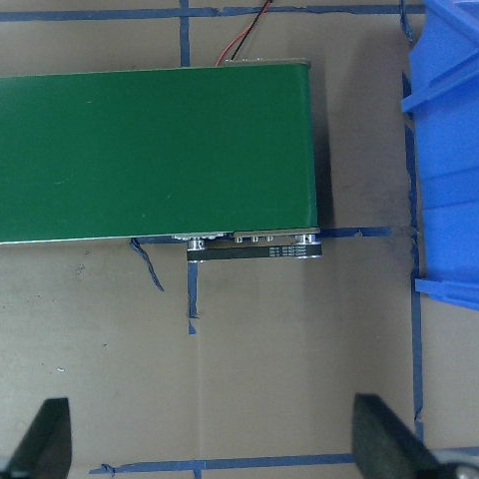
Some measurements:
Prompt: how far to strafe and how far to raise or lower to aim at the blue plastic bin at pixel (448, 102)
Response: 23.8 centimetres right, 15.3 centimetres up.

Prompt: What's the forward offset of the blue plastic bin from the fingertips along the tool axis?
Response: 28.3 centimetres.

